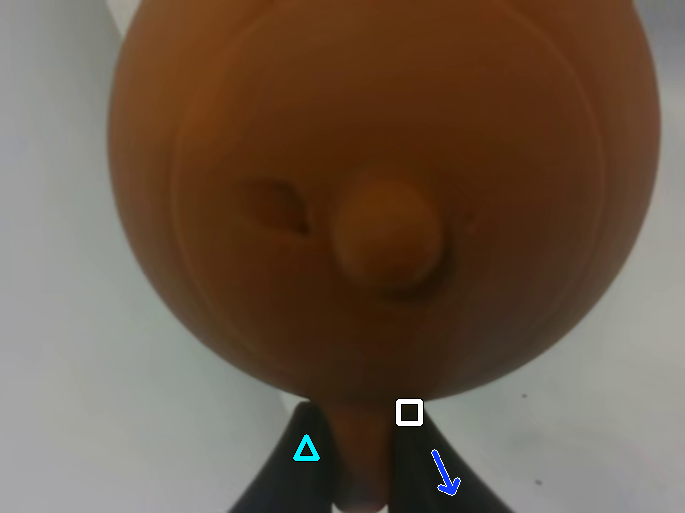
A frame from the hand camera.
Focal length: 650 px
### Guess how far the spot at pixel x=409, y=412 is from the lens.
11.1cm from the camera.

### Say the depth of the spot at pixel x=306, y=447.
Around 9.9cm.

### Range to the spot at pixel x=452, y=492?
Around 8.7cm.

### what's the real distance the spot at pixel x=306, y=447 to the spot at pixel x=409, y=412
Somewhere around 2.1cm.

